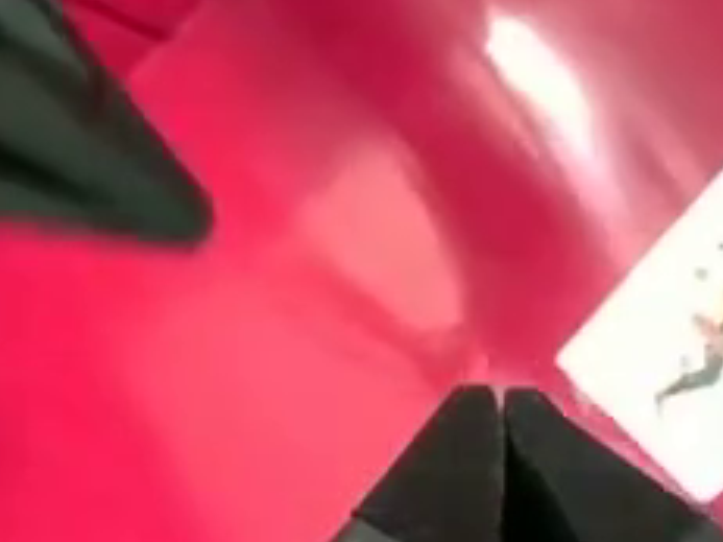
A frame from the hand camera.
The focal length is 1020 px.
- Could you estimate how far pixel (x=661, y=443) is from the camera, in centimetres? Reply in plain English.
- In camera coordinates, pixel (x=661, y=443) has a depth of 30.4 centimetres.
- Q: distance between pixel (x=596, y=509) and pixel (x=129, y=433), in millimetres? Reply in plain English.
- Going straight from pixel (x=596, y=509) to pixel (x=129, y=433) covers 349 millimetres.
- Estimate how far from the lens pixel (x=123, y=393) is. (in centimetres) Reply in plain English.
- From where the picture was taken, pixel (x=123, y=393) is about 40.9 centimetres away.
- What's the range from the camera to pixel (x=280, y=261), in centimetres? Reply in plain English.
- In this image, the depth of pixel (x=280, y=261) is roughly 38.0 centimetres.
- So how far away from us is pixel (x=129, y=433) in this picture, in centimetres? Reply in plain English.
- The camera sees pixel (x=129, y=433) at a depth of 40.5 centimetres.
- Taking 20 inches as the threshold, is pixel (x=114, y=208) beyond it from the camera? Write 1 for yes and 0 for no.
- 0
